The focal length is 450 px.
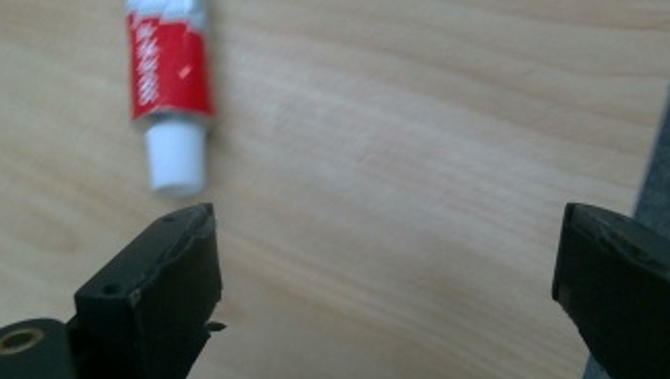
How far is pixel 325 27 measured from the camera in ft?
0.458

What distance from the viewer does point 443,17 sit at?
0.141 metres

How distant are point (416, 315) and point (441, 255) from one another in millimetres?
19

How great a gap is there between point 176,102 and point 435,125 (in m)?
0.073

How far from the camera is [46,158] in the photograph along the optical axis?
0.131 m

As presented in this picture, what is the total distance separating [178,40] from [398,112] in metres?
0.064

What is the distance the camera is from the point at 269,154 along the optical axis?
0.437 ft

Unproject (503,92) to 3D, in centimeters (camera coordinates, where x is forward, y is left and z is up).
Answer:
(13.8, -5.2, 3.0)

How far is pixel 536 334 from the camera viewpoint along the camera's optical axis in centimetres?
12.7

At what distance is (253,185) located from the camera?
0.132m

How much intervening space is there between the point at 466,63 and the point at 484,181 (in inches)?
1.47

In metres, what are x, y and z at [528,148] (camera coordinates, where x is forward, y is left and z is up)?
(0.135, -0.059, 0.013)

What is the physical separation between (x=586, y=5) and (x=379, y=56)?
0.070 m

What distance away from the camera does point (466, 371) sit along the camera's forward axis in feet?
0.410

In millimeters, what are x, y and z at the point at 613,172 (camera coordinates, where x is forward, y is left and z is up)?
(135, -86, 5)

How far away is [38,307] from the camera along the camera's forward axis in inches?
4.92

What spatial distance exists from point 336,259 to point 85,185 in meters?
0.075

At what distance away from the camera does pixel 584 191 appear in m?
0.134
